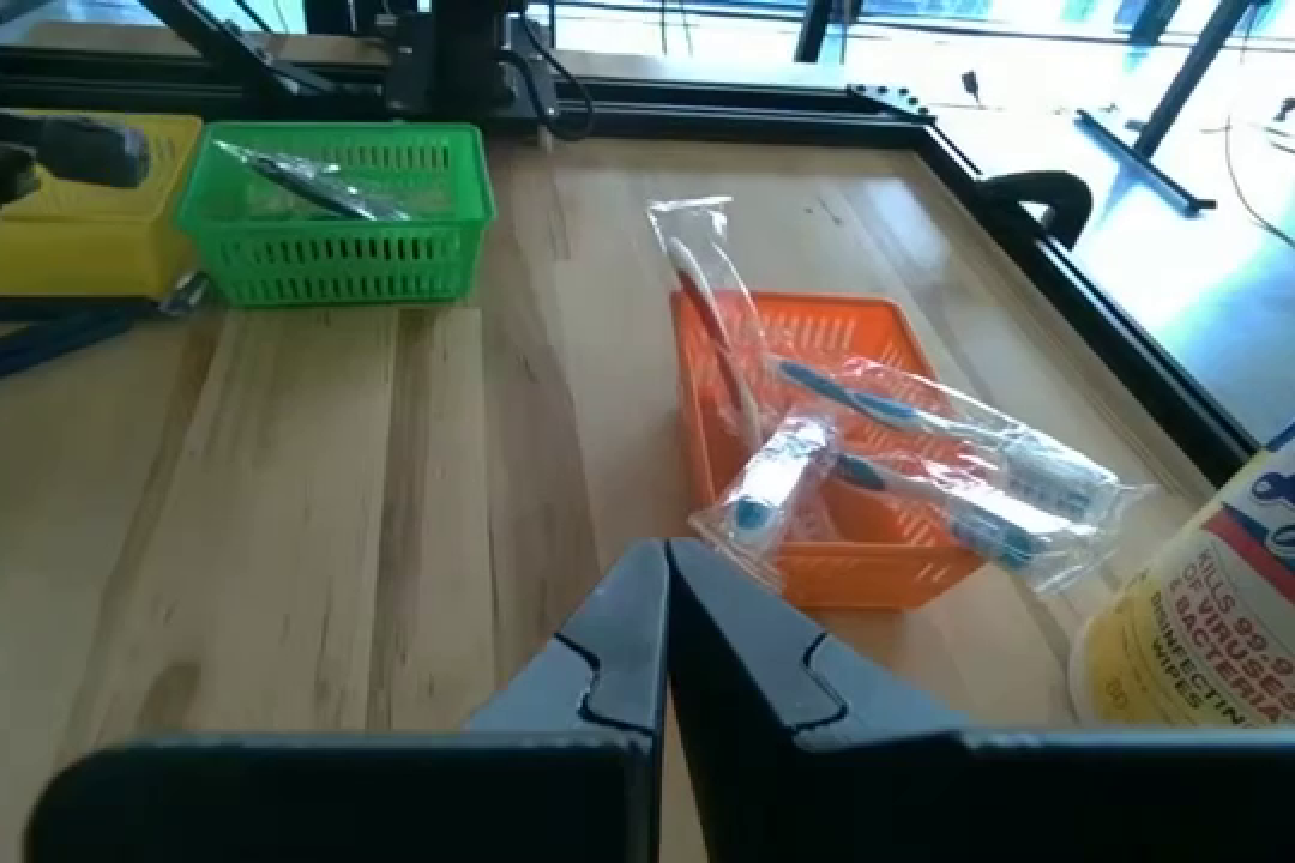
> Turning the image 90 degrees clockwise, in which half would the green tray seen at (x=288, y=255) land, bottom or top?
top
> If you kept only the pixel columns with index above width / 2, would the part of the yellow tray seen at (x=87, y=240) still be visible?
no
